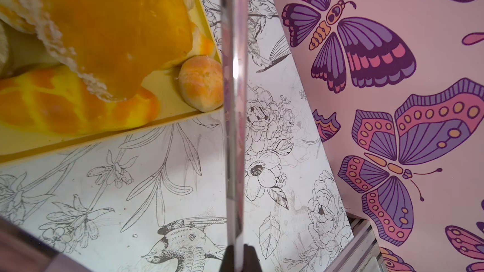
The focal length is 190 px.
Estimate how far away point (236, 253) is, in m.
0.084
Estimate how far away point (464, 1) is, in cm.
22.8
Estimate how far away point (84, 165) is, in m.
0.188
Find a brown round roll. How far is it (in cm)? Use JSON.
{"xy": [200, 74], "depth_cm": 22.4}
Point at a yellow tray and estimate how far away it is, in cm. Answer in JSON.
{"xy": [38, 144], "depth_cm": 17.0}
